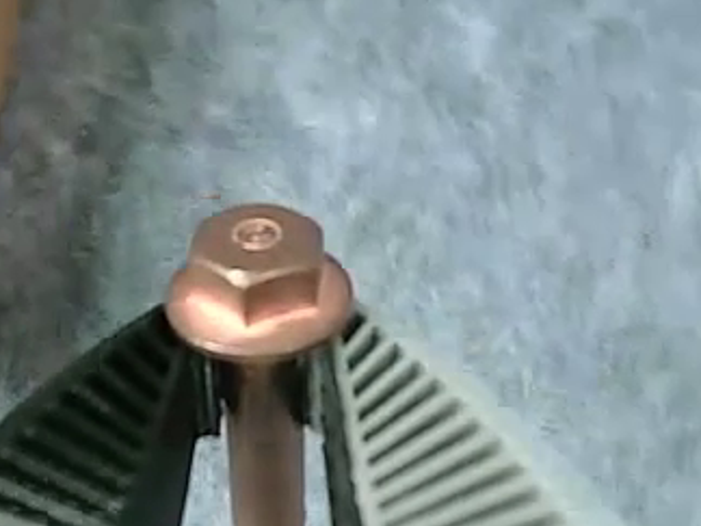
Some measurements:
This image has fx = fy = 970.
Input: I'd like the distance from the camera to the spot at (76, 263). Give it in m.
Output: 0.198 meters
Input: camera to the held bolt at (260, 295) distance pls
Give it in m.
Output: 0.114 meters
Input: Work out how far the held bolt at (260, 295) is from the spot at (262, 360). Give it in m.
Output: 0.008 meters
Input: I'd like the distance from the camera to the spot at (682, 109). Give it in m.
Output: 0.173 meters
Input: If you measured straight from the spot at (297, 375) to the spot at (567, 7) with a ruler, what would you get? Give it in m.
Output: 0.086 meters
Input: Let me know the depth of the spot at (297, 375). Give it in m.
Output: 0.121 meters
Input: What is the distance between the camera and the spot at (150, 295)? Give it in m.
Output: 0.199 meters
